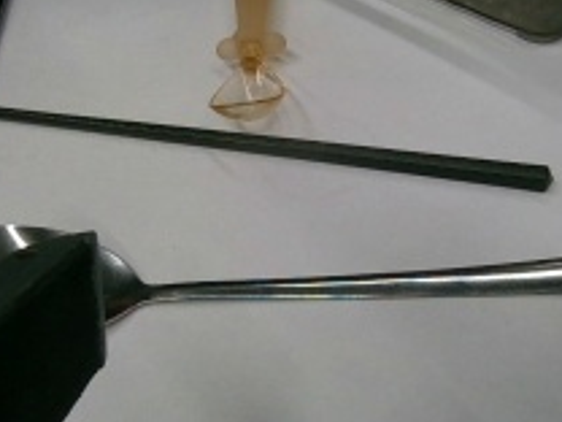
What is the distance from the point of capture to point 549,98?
0.642 ft

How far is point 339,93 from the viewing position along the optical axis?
217 millimetres

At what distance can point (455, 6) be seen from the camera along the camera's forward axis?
9.53 inches

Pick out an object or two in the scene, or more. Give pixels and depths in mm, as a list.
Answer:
- spoon (344,282): 161 mm

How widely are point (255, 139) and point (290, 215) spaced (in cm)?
3.7

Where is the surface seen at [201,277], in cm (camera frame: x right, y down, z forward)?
(-2.3, 1.9, 17.2)

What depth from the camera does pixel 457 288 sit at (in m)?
0.15

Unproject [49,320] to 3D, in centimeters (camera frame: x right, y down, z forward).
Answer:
(-2.8, 1.3, 7.3)

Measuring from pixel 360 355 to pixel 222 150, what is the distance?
0.09 m

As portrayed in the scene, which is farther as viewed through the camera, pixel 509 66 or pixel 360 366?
pixel 509 66

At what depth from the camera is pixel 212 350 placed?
0.509 feet

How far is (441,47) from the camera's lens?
22.5cm

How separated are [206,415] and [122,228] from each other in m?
0.07

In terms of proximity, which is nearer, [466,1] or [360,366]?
[360,366]

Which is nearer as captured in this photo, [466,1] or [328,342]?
[328,342]

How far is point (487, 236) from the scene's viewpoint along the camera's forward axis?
6.41 inches

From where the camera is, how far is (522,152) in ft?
0.60

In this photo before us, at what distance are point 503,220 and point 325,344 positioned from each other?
0.208ft
